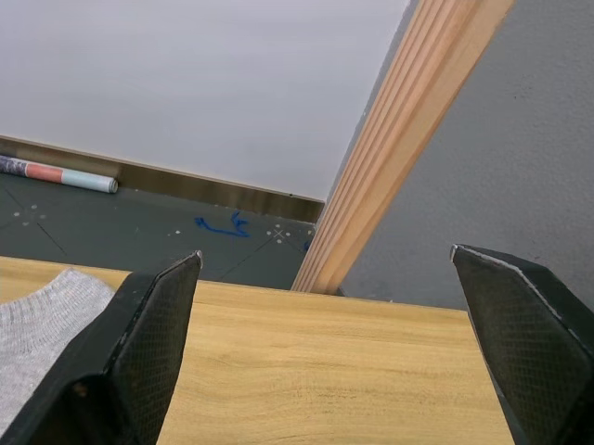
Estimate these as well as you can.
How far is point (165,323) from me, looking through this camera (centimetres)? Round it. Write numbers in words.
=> Eight centimetres.
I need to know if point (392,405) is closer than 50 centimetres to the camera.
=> Yes.
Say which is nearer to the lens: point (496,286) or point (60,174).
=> Point (496,286).
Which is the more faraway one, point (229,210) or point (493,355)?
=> Point (229,210).
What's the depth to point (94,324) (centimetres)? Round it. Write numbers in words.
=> Seven centimetres.
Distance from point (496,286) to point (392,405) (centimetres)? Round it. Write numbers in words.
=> Seventeen centimetres.
